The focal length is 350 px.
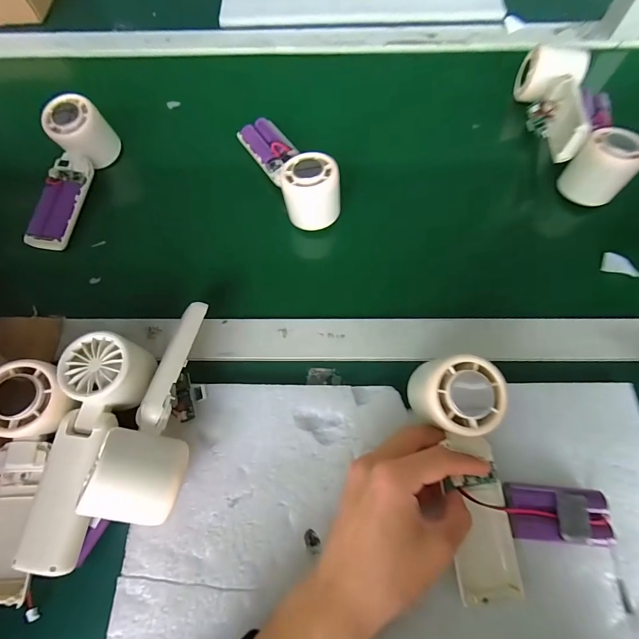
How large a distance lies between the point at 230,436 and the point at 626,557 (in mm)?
303

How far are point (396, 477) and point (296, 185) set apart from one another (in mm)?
263

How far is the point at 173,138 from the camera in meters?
0.526

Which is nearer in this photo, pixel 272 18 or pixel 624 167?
pixel 624 167

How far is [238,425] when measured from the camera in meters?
0.289

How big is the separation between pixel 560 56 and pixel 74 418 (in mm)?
601

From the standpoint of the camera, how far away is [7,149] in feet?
3.571

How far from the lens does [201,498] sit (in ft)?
0.888

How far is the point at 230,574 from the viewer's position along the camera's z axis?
0.825 feet

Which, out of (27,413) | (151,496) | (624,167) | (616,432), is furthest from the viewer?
(624,167)

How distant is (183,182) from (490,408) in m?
0.529

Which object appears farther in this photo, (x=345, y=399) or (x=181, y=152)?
(x=181, y=152)

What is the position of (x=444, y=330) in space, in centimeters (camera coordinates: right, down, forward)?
(11.7, 1.0, 32.8)

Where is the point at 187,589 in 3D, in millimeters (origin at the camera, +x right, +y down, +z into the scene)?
(-94, 191, 248)

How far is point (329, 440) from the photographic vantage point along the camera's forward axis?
28.6cm

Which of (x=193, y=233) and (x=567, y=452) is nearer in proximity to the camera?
(x=567, y=452)

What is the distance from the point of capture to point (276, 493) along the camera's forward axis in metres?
0.270

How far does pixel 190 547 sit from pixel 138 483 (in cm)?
7.3

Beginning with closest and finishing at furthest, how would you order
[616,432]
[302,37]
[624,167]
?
[616,432] → [624,167] → [302,37]

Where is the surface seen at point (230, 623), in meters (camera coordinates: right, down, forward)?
(-0.061, 0.209, 0.241)

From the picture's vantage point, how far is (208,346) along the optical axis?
1.034ft

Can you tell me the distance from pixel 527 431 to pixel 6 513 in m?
0.422

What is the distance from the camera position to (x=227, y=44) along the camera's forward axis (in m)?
0.483
